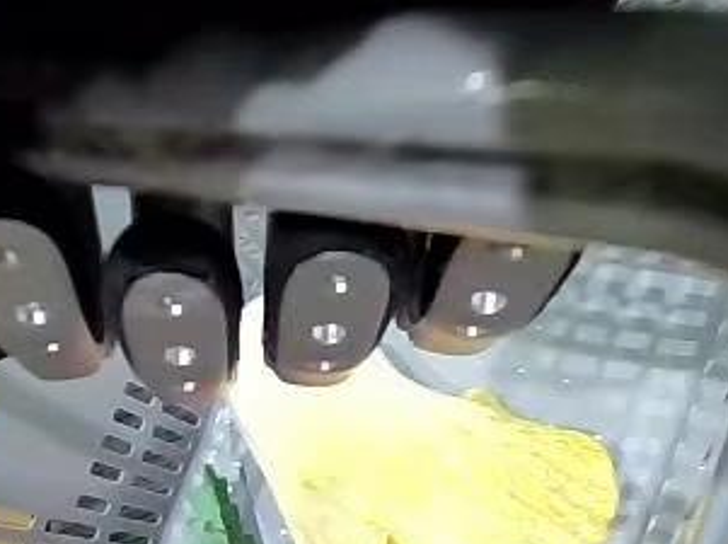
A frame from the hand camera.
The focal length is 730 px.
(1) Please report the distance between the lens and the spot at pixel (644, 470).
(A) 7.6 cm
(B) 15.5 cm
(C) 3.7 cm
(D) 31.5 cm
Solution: (D)
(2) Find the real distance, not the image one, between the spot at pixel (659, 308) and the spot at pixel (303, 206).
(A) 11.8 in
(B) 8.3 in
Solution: (A)
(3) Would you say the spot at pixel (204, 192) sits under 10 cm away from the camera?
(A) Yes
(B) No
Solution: (A)
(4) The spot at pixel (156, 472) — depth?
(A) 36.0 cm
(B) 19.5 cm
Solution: (A)
